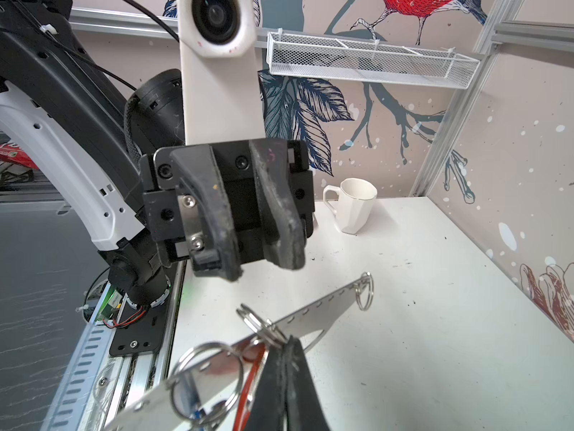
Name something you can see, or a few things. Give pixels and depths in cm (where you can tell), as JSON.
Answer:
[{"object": "red oval plastic tag", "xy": [250, 376]}, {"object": "keyring", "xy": [366, 293]}, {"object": "white ceramic mug", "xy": [354, 205], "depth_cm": 54.7}]

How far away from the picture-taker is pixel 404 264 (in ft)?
1.815

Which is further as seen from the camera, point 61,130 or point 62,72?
point 61,130

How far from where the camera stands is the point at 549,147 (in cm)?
50.1

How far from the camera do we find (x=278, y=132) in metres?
0.638

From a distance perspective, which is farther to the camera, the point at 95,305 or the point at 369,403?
the point at 95,305

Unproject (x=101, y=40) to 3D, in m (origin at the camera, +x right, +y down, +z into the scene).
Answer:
(-0.362, -0.319, 0.465)

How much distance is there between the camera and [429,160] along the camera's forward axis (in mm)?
763

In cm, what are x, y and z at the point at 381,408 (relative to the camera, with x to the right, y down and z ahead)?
(13.4, 25.7, 34.8)

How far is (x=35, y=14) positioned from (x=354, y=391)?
1.776ft

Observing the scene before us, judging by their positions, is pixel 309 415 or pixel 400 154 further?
pixel 400 154

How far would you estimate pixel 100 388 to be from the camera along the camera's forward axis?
33.4cm

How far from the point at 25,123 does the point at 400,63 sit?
0.647m

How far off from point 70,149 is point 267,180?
30.3 cm

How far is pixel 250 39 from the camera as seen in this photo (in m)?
0.121

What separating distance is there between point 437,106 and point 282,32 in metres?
0.477

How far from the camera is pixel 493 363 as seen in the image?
40.7 centimetres

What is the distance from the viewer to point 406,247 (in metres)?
0.594
